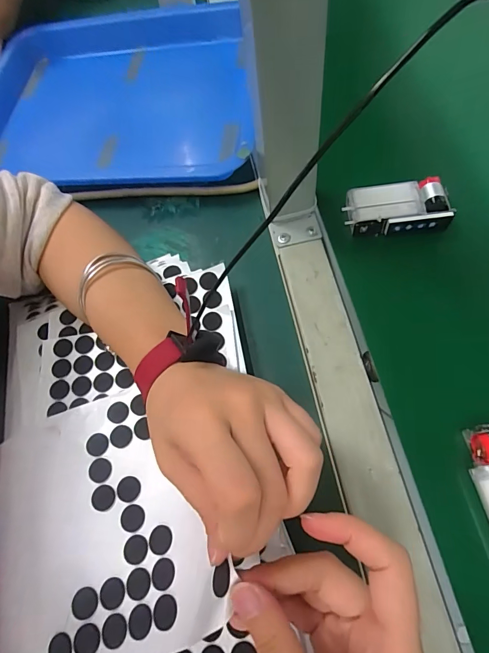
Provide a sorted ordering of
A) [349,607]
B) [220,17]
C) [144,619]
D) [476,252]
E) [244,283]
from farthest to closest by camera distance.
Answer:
[476,252]
[220,17]
[244,283]
[144,619]
[349,607]

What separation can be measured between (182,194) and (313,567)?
317 millimetres

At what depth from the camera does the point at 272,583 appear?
167 mm

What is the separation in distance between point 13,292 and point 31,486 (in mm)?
145

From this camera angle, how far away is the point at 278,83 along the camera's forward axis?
36.7 cm

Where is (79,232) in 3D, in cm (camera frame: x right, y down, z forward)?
(-12.3, -7.0, 27.9)

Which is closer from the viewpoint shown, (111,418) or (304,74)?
(111,418)

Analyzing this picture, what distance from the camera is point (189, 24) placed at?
0.441 m

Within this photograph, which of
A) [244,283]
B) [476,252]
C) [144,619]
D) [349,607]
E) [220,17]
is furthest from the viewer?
[476,252]

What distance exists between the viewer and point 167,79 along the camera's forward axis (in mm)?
455

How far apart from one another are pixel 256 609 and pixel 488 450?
165mm

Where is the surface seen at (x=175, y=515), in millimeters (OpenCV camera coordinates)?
(-40, 111, 219)

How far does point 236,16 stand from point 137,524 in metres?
0.509

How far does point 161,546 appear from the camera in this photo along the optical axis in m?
0.213

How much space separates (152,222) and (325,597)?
0.319m

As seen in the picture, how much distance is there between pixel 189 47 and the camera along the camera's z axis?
0.450 metres

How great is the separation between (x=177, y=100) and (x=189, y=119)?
0.106 feet

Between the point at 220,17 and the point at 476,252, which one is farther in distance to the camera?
the point at 476,252

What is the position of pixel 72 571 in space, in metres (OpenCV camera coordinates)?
(-0.100, 0.142, 0.217)

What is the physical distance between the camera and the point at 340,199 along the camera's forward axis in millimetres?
584

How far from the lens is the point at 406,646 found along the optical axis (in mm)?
143

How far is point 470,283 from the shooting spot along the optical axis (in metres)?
0.629

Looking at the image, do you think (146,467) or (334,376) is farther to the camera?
(334,376)
